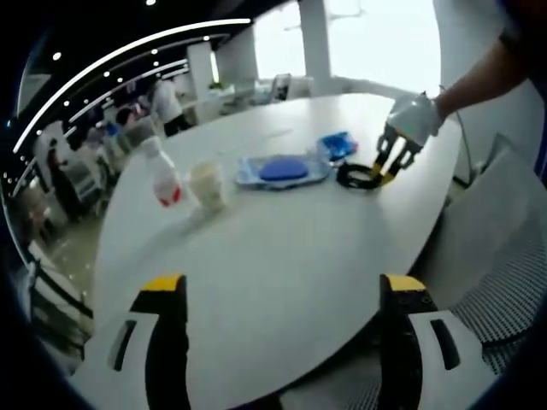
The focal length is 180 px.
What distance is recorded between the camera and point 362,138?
557mm

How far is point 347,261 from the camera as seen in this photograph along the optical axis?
0.768 ft

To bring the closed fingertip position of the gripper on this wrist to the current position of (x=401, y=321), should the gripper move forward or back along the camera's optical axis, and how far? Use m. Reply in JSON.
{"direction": "back", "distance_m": 0.066}

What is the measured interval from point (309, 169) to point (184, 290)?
1.221 ft

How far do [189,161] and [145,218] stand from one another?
0.267 meters

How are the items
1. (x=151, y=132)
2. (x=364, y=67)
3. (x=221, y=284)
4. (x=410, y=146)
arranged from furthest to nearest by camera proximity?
(x=364, y=67) > (x=151, y=132) > (x=410, y=146) > (x=221, y=284)

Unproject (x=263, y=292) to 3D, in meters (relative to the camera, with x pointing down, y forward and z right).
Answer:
(0.117, 0.213, -0.023)

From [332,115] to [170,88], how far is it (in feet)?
7.665

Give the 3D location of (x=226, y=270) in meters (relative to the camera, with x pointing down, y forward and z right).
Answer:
(0.099, 0.242, -0.080)

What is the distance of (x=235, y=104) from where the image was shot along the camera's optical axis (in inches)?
103.09

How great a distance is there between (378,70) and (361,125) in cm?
200.0

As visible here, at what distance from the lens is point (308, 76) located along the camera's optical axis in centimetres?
262.2

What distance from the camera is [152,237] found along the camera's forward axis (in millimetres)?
297

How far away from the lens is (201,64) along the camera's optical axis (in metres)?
3.597

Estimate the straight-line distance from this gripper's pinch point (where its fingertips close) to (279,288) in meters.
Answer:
0.111

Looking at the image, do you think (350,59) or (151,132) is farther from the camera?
(350,59)

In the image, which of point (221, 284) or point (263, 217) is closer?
point (221, 284)

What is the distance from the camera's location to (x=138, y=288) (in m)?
0.208

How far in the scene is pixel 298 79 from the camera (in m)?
2.051

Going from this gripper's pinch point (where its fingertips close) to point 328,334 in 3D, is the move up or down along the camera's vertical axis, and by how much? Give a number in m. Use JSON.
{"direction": "down", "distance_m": 0.100}

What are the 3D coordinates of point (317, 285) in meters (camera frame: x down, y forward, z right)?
(0.108, 0.214, 0.047)

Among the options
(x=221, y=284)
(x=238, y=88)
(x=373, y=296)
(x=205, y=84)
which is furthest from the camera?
(x=205, y=84)

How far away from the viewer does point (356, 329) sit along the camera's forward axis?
0.524 ft

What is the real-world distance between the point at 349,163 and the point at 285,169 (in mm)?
160

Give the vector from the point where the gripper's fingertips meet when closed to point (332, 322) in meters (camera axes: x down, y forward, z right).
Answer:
(0.091, 0.049, 0.062)

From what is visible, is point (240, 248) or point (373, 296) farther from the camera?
point (240, 248)

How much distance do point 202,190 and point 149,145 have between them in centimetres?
12.4
